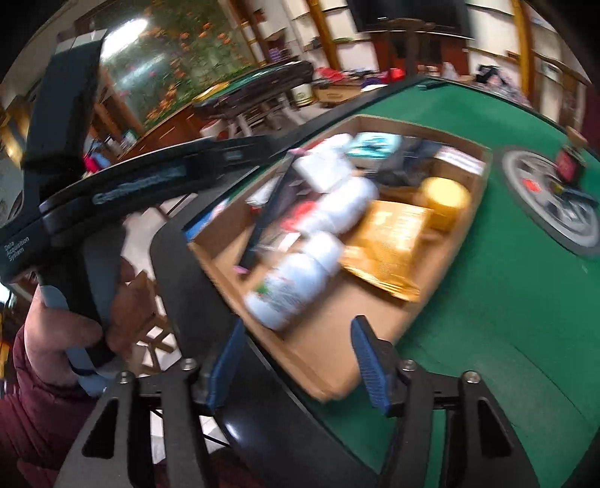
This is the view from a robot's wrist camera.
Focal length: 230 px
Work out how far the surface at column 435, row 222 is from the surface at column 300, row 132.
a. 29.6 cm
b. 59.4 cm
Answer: a
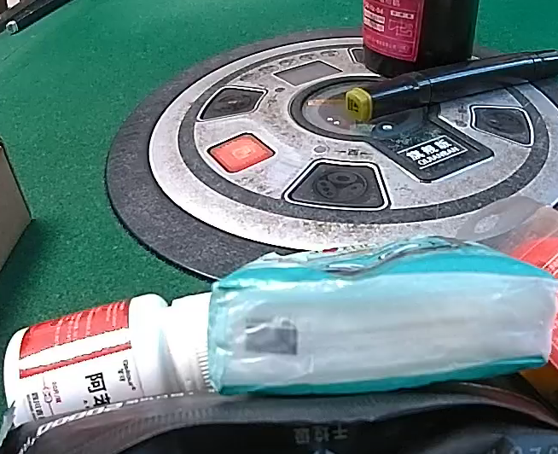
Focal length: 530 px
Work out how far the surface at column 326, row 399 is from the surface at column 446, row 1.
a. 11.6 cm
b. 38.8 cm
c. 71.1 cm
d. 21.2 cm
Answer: d
